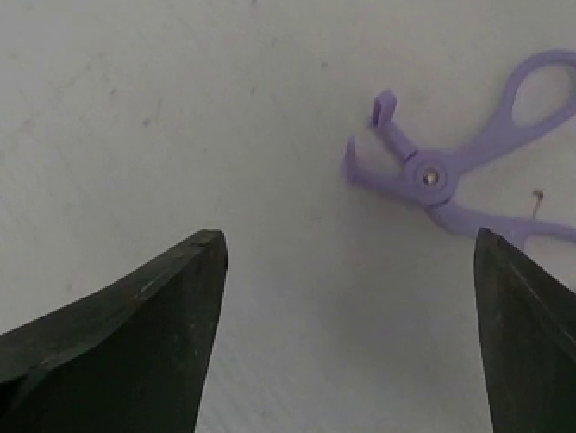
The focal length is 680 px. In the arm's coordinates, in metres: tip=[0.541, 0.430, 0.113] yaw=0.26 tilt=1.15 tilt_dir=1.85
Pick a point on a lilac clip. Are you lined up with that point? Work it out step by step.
Lilac clip: at (428, 176)
Spot straight below the gripper: (367, 287)
Offset right in the picture ≈ 0.021 m
Offset up in the picture ≈ 0.036 m
Picture right, in the arm's axes = (cos(yaw), sin(yaw)) = (cos(0.26), sin(0.26)) = (0.966, 0.257)
Picture up, in the arm's axes = (-sin(yaw), cos(yaw)) = (-0.257, 0.966)
Move = offset right × picture right + offset up × picture up = 0.021 × (0.966, 0.257) + 0.036 × (-0.257, 0.966) = (0.011, 0.040) m
Target = tip + move = (0.541, 0.430) + (0.011, 0.040) = (0.552, 0.470) m
Length of the move = √(0.011² + 0.040²) = 0.041 m
Lined up (within 0.02 m)? 0.041 ≥ 0.02, so no
